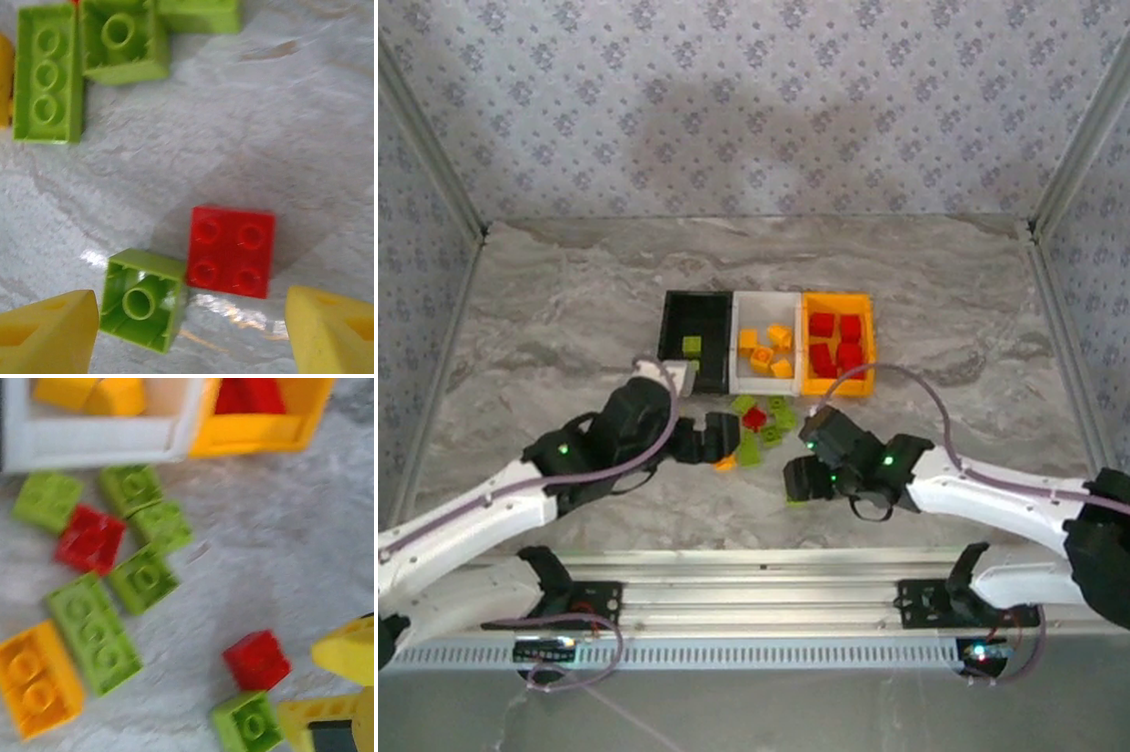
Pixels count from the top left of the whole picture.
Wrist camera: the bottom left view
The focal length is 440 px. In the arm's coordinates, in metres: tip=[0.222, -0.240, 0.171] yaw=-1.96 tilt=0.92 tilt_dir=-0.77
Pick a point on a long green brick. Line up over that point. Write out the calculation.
Long green brick: at (93, 634)
Spot straight below the gripper: (11, 717)
Offset right in the image ≈ 0.042 m
Offset up in the image ≈ 0.044 m
Image right, in the arm's axes = (cos(yaw), sin(yaw)) = (cos(-1.96), sin(-1.96)) = (-0.379, -0.925)
Image up, in the arm's axes = (-sin(yaw), cos(yaw)) = (0.925, -0.379)
Move = offset right × image right + offset up × image up = 0.042 × (-0.379, -0.925) + 0.044 × (0.925, -0.379) = (0.025, -0.056) m
Target = tip + move = (0.222, -0.240) + (0.025, -0.056) = (0.247, -0.296) m
Length of the move = √(0.025² + (-0.056)²) = 0.061 m
Lined up before the move (within 0.02 m)? 0.061 ≥ 0.02, so no
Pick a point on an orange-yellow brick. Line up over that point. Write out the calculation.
Orange-yellow brick: at (34, 678)
Spot straight below the gripper: (11, 717)
Offset right in the image ≈ 0.008 m
Offset up in the image ≈ 0.017 m
Image right, in the arm's axes = (cos(yaw), sin(yaw)) = (cos(-1.96), sin(-1.96)) = (-0.379, -0.925)
Image up, in the arm's axes = (-sin(yaw), cos(yaw)) = (0.925, -0.379)
Move = offset right × image right + offset up × image up = 0.008 × (-0.379, -0.925) + 0.017 × (0.925, -0.379) = (0.013, -0.014) m
Target = tip + move = (0.222, -0.240) + (0.013, -0.014) = (0.235, -0.254) m
Length of the move = √(0.013² + (-0.014)²) = 0.019 m
Lined up before the move (within 0.02 m)? 0.019 < 0.02, so yes
